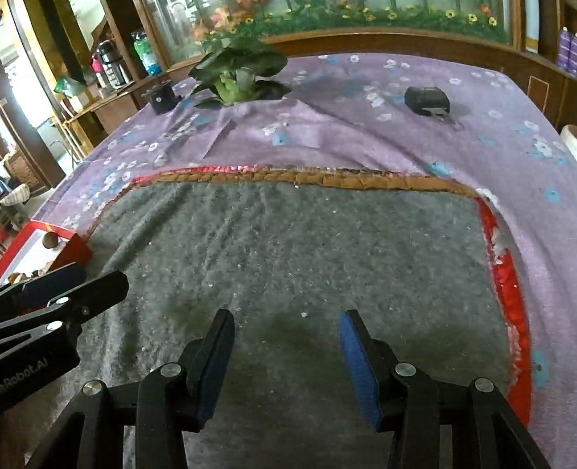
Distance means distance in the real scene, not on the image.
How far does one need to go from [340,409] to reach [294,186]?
0.551ft

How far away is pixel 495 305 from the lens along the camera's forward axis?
0.124 meters

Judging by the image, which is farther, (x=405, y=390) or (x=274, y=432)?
(x=274, y=432)

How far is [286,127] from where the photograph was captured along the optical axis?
290 millimetres

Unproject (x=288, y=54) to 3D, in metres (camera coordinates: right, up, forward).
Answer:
(0.004, 0.824, 1.062)

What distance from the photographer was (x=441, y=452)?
84mm

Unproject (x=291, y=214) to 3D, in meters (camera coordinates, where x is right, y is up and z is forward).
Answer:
(0.002, 0.015, 0.207)

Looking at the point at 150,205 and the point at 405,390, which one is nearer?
the point at 405,390

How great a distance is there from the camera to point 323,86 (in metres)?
0.396

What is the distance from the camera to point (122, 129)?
1.667 feet

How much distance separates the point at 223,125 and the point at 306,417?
1.195 feet

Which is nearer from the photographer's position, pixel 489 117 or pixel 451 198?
pixel 451 198

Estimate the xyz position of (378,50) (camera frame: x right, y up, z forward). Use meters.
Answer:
(0.388, 0.800, 0.946)

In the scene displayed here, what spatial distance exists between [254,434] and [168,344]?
81 millimetres

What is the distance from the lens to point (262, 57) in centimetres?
34.1

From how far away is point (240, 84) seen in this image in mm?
345

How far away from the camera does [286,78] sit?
1.525 ft

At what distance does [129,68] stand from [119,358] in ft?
5.771

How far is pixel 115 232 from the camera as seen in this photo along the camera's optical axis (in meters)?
0.247

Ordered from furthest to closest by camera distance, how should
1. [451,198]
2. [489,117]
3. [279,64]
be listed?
[279,64] → [489,117] → [451,198]

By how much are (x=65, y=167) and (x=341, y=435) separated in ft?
14.046

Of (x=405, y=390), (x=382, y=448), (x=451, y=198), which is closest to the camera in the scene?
(x=405, y=390)

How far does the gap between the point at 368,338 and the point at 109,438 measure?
90 mm
